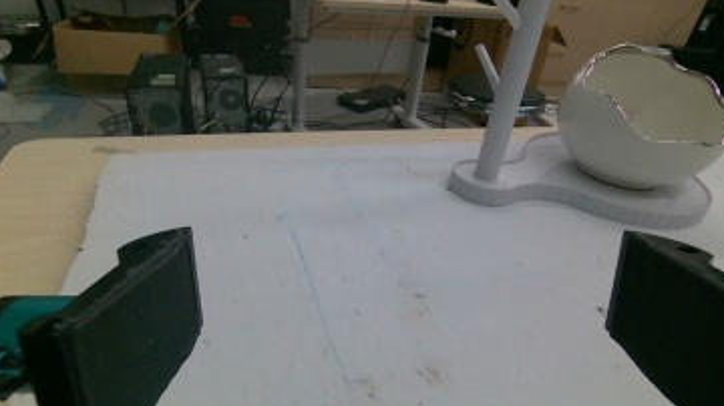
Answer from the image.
The estimated width of the white bowl near [648, 119] is 128mm.
